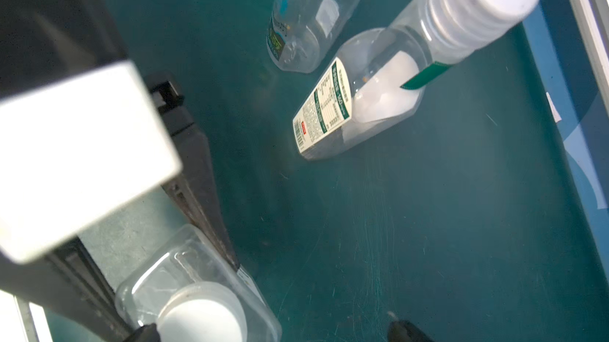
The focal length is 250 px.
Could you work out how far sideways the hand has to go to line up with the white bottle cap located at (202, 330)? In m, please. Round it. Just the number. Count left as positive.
0.03
